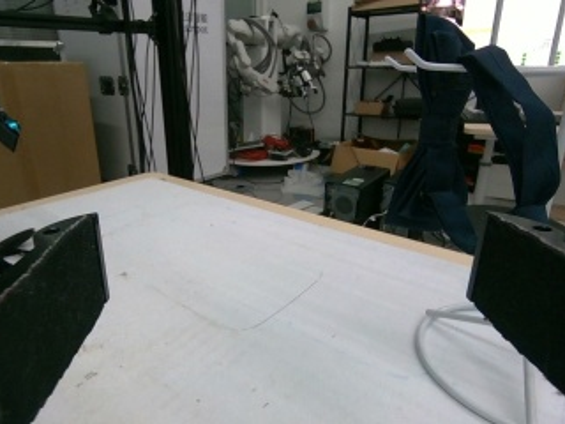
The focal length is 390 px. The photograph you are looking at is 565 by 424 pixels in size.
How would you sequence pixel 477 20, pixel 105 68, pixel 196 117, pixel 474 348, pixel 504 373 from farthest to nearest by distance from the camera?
pixel 196 117
pixel 105 68
pixel 477 20
pixel 474 348
pixel 504 373

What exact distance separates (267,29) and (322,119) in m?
0.978

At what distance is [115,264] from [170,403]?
21.6cm

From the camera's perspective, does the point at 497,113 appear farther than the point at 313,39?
No

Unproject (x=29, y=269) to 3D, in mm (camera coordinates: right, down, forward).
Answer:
(-44, 10, 62)

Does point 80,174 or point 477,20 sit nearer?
point 477,20

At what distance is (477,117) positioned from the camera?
4.839ft

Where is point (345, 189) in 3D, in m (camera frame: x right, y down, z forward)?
(0.269, -0.097, 1.720)

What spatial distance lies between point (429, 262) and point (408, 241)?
0.055m

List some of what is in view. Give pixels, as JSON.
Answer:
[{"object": "wire rack", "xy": [481, 389]}, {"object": "dark tie", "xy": [436, 151]}]

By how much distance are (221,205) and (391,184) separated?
4.471 feet

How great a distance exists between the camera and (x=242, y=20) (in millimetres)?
2782

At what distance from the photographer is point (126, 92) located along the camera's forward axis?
211.3cm

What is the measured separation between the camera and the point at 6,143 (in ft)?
1.333

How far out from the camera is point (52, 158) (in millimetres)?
1797

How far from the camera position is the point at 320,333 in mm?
321

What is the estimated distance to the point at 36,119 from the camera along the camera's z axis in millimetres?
1702

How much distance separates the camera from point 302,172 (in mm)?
2945
